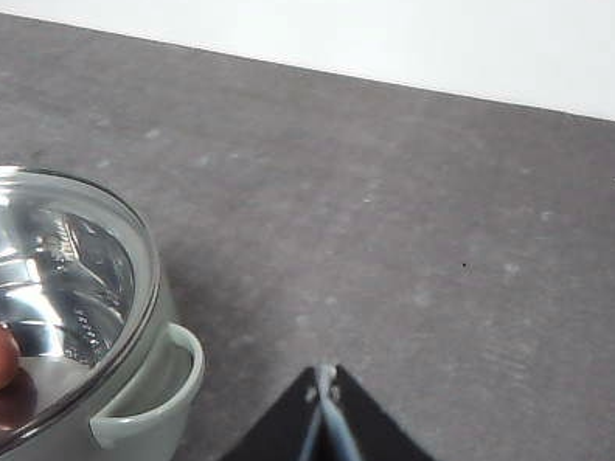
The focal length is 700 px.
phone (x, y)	not in the image
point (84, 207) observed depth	18 inches
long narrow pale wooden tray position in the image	not found
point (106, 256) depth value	18 inches
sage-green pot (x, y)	(134, 390)
